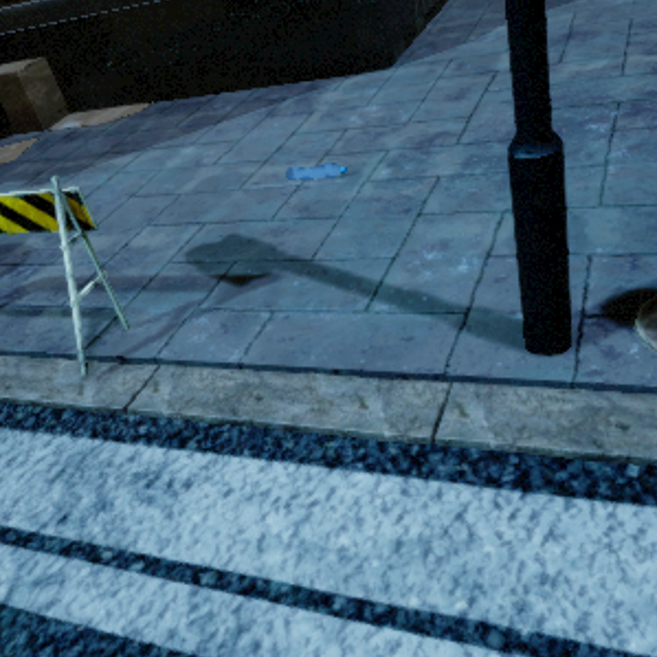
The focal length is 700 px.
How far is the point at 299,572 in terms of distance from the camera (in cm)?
196

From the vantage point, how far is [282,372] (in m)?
2.71

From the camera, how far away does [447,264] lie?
302 cm

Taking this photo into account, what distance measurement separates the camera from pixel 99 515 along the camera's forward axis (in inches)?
91.9

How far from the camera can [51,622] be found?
2016 mm

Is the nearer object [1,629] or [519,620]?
[519,620]

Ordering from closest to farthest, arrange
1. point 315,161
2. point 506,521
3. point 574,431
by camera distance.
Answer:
1. point 506,521
2. point 574,431
3. point 315,161

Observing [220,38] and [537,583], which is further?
[220,38]

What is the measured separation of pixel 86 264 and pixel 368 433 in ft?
7.46

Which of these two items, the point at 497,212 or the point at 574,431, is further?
the point at 497,212

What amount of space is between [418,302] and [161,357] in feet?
3.60

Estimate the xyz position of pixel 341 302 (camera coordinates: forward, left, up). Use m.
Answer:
(2.97, -0.05, 0.11)

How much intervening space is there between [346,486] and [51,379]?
155 centimetres

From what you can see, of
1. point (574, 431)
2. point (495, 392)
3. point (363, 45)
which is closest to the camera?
point (574, 431)

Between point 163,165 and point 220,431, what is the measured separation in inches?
117

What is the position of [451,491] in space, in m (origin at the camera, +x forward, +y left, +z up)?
(2.11, -0.37, -0.49)

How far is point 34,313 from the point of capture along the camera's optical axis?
358 cm

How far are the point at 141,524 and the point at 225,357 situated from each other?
80 centimetres

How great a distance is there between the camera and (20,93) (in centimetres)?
652

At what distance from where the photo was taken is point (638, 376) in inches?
86.9

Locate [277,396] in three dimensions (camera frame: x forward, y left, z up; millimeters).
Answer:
(2596, 189, -256)

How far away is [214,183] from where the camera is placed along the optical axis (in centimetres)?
448

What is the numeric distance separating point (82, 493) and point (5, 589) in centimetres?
39
